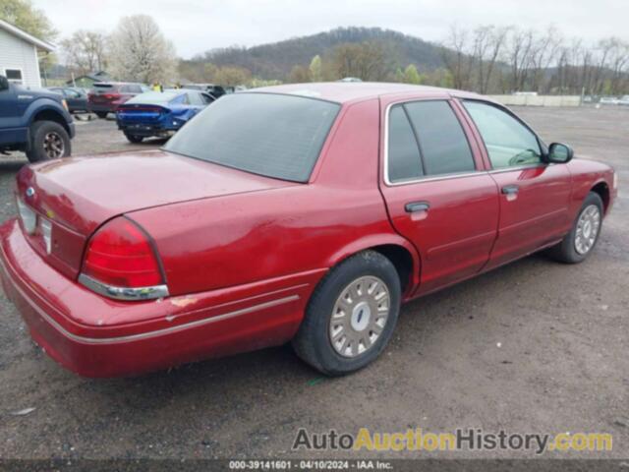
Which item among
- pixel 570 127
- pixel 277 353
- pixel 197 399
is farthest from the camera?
pixel 570 127

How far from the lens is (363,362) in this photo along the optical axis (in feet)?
9.74

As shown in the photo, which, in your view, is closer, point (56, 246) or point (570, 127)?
point (56, 246)

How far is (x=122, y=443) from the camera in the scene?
233cm

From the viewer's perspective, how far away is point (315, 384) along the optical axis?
2846mm

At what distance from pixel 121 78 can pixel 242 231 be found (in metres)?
73.7

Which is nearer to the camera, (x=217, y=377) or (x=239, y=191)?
(x=239, y=191)

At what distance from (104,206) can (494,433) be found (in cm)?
217

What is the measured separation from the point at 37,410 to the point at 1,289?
1756mm

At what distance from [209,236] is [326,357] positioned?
40.6 inches

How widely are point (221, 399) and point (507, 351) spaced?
187cm

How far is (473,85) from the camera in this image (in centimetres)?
7962

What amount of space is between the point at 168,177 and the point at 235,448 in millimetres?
1377

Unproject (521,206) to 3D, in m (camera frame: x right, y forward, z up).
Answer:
(1.56, 3.75, 0.22)

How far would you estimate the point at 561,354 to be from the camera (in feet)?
10.7

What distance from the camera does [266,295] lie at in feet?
7.84

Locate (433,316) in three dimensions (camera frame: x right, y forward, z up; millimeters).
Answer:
(901, 3752, -604)

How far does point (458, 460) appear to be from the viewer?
7.66 feet

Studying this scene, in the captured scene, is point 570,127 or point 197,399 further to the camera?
point 570,127

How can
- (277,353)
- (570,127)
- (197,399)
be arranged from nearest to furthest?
(197,399), (277,353), (570,127)

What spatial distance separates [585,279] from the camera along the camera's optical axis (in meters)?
4.53

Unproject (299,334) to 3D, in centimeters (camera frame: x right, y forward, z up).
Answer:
(-8, 271, -54)

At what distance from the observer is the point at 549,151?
411 cm
